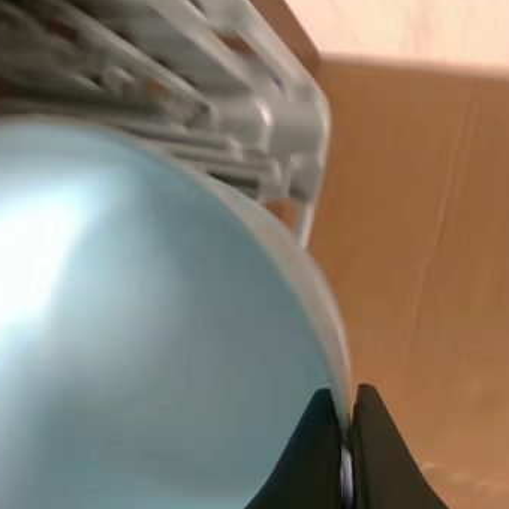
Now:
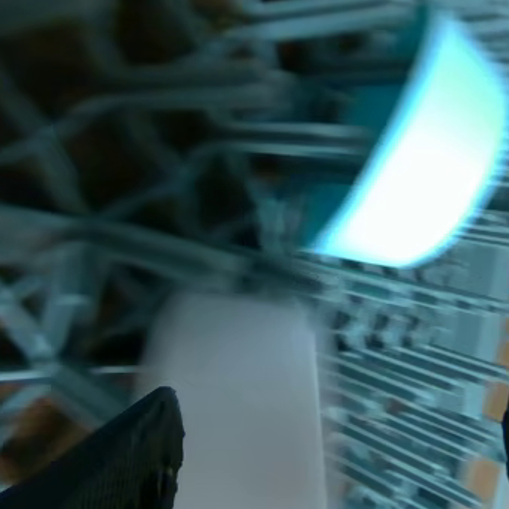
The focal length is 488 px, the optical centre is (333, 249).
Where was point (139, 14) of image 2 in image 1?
out of view
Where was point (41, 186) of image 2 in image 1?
out of view
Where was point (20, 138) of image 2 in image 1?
out of view
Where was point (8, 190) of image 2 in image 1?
out of view
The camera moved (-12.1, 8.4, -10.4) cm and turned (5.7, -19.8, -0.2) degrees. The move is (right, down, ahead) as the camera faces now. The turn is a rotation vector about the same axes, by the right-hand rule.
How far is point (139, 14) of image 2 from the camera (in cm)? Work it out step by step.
In image 1: out of view, so can't triangulate
Estimated depth ≈ 18.0 cm
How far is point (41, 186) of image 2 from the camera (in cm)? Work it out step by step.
In image 1: out of view, so can't triangulate
Estimated depth ≈ 16.6 cm
